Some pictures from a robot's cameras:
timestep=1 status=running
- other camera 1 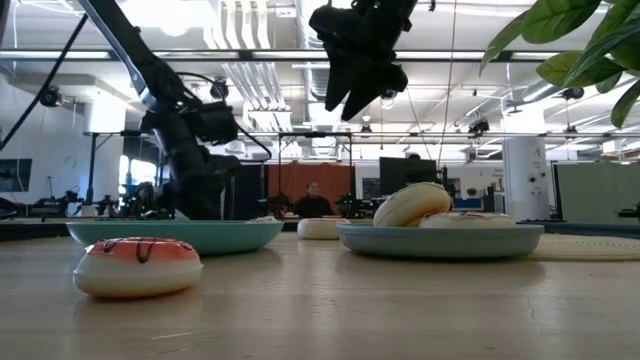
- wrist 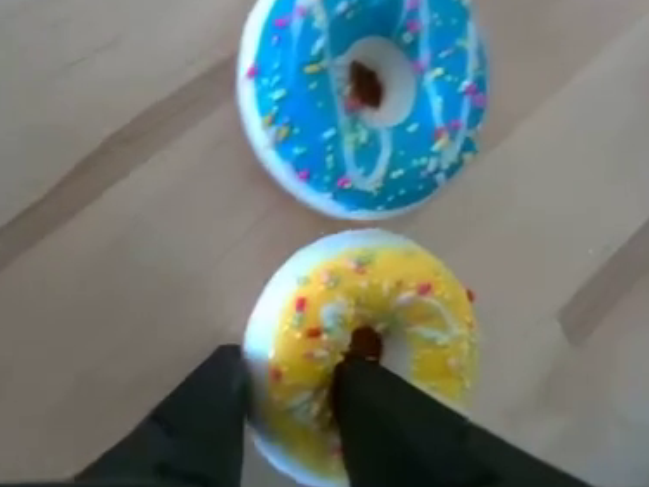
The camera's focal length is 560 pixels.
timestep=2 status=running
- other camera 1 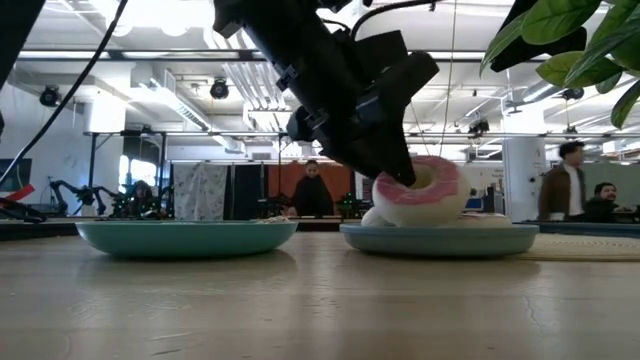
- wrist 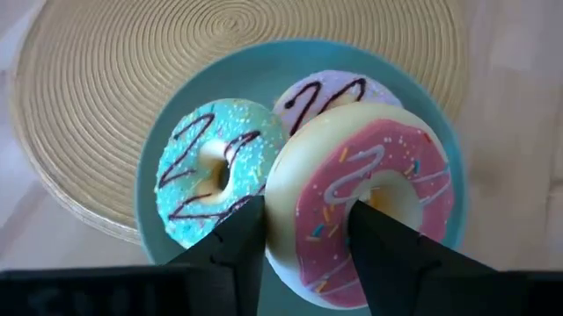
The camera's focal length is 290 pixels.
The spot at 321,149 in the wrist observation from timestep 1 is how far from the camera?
0.112 m.
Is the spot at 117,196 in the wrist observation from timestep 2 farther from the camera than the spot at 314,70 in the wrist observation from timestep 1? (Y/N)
Y.
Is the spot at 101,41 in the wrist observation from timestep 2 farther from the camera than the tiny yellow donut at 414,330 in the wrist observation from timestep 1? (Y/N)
Y.
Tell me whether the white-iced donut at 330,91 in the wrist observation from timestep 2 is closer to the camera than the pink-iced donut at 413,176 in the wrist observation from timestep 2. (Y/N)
N.
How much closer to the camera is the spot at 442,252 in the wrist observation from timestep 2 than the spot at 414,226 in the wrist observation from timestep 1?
0.070 m.
